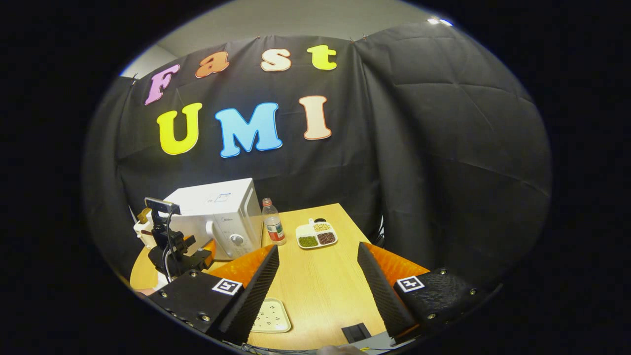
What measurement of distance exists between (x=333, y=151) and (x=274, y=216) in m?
0.557

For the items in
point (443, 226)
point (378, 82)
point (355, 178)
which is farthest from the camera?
point (355, 178)

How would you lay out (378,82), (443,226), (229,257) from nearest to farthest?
1. (229,257)
2. (443,226)
3. (378,82)

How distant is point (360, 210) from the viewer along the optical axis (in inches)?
40.72

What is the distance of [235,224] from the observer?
0.389m

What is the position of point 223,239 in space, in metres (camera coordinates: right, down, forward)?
(-0.290, 0.209, 0.401)

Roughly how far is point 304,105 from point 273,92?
194 mm

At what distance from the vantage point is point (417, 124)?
0.555m

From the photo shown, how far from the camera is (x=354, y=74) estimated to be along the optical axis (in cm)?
76.8

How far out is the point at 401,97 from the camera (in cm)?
57.4

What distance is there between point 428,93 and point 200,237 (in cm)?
104.5

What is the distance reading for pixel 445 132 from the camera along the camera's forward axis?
441 mm

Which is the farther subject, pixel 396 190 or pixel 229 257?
pixel 396 190

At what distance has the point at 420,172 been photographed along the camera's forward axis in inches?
24.34

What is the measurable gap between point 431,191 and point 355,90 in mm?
771

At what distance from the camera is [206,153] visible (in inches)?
27.11

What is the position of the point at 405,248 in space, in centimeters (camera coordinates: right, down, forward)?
(51.3, 44.0, 72.3)

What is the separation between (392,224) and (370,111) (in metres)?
0.749

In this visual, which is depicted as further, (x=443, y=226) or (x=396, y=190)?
(x=396, y=190)

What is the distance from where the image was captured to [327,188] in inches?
36.76

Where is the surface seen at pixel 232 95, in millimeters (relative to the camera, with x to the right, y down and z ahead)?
(-450, -524, 647)

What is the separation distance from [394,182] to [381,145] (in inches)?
9.14
